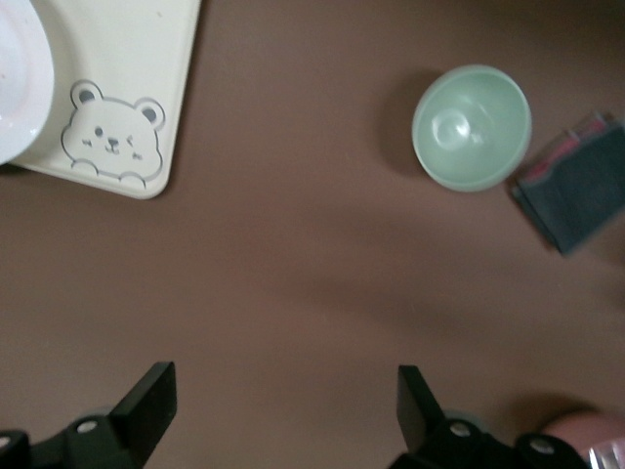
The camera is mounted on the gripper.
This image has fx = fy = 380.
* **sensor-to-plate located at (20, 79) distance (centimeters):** 40.4
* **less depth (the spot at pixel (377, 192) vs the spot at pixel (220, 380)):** spot at pixel (377, 192)
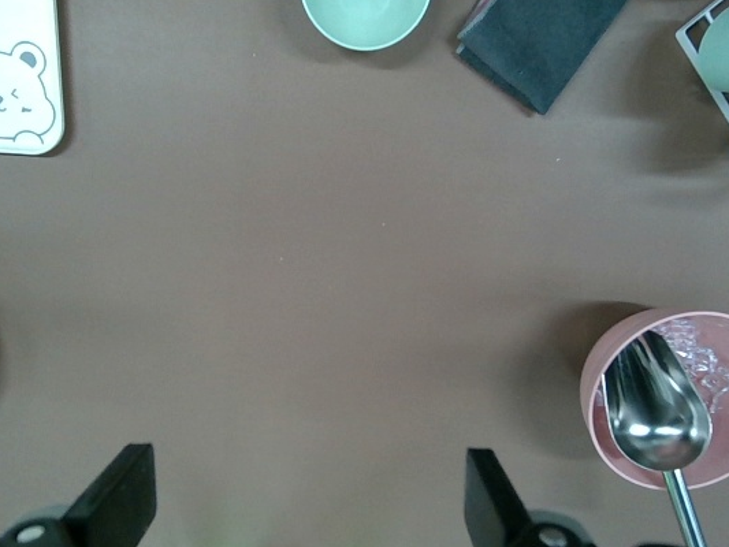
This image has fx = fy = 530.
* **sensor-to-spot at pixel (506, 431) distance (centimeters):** 63.9
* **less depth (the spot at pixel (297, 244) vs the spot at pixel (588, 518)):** spot at pixel (297, 244)
